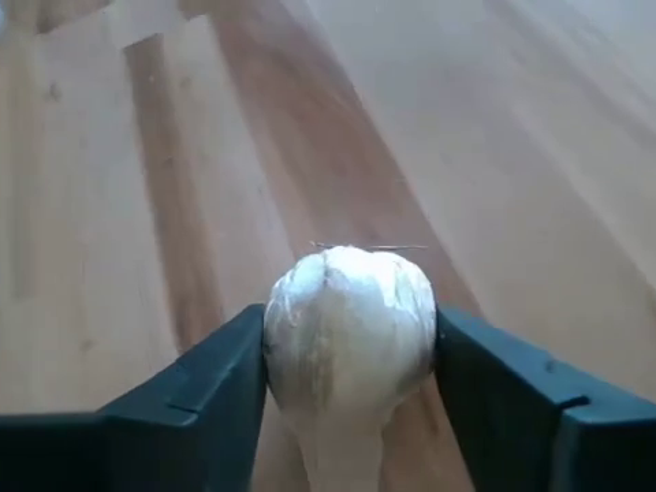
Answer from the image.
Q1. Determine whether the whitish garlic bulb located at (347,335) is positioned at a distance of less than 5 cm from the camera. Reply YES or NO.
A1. NO

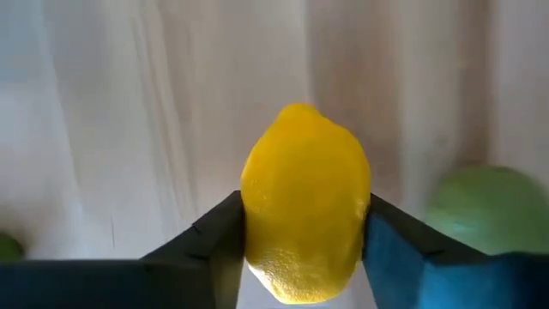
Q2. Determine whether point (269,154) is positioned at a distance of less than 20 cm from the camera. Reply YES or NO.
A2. YES

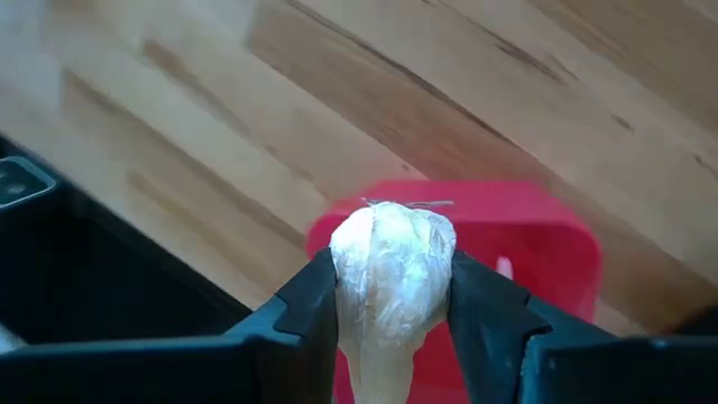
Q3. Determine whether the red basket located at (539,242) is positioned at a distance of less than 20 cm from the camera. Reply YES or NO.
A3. YES

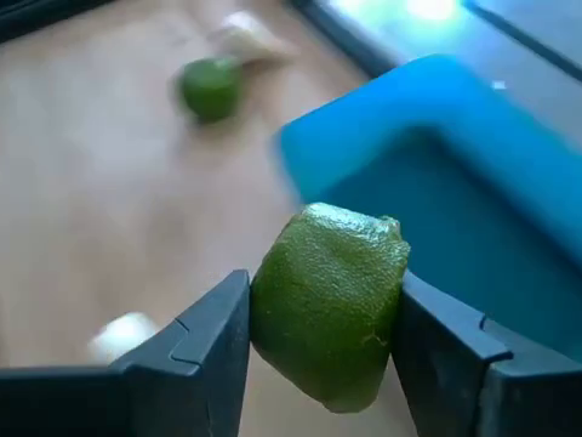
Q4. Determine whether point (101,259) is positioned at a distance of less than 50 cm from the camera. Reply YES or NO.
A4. YES

